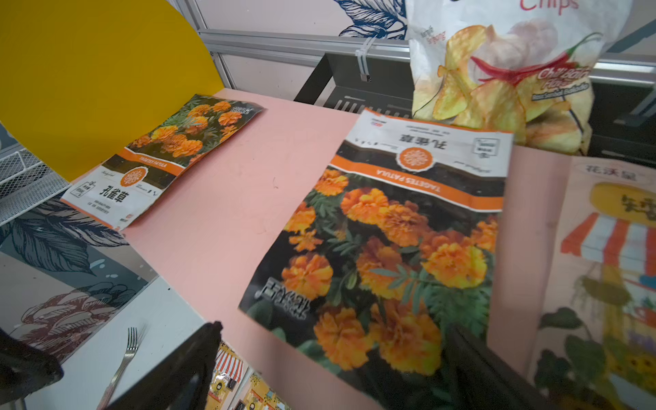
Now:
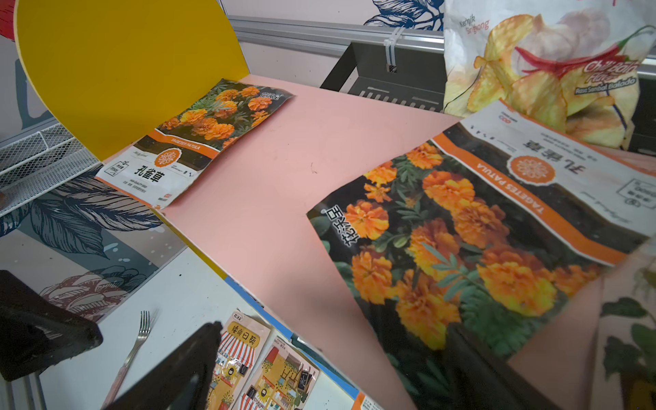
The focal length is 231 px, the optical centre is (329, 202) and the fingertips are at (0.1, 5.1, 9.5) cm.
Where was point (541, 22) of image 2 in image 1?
[493, 32]
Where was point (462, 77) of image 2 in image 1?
[428, 85]
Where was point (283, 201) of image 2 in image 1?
[242, 218]
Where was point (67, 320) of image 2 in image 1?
[26, 355]
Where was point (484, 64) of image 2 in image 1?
[446, 72]
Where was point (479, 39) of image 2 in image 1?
[439, 49]
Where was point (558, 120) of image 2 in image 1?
[518, 126]
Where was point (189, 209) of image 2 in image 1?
[150, 230]
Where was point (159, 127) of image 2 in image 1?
[129, 146]
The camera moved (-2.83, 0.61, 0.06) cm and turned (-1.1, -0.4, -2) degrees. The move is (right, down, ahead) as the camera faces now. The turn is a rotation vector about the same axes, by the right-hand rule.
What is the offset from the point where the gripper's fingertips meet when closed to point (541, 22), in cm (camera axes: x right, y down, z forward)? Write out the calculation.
Match in image 1: (493, 32)
Lens distortion: small
Corrected for the turn = (493, 32) rotated by (1.1, 0.4, 2) degrees = (504, 30)
Parallax in x = 504 − 541 = -37 px
Pixels from centre = 504 − 329 = 175 px
Depth = (focal length × move right − pixels from centre × move ahead) / parallax = (231 × (-2.83) − 175 × 0.06) / (-37) = (-653.73 − 10.5) / (-37) = -664.23 / (-37) = 18.0 cm
Right of the camera ≈ 16.6 cm
Down from the camera ≈ -13.2 cm
From the fingertips = (right, down, depth) − fingertips = (16.6, -13.2, 18.0) − (0.1, 5.1, 9.5) = (16.5, -18.3, 8.5) cm
Would closing now pinch that exact spot? no
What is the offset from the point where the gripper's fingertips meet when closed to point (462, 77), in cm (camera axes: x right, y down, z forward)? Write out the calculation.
Match in image 1: (428, 85)
Lens distortion: small
Corrected for the turn = (428, 85) rotated by (1.1, 0.4, 2) degrees = (435, 83)
Parallax in x = 435 − 462 = -27 px
Pixels from centre = 435 − 329 = 106 px
Depth = (focal length × move right − pixels from centre × move ahead) / parallax = (231 × (-2.83) − 106 × 0.06) / (-27) = (-653.73 − 6.36) / (-27) = -660.09 / (-27) = 24.4 cm
Right of the camera ≈ 14.2 cm
Down from the camera ≈ -12.4 cm
From the fingertips = (right, down, depth) − fingertips = (14.2, -12.4, 24.4) − (0.1, 5.1, 9.5) = (14.1, -17.5, 14.9) cm
Would closing now pinch that exact spot? no
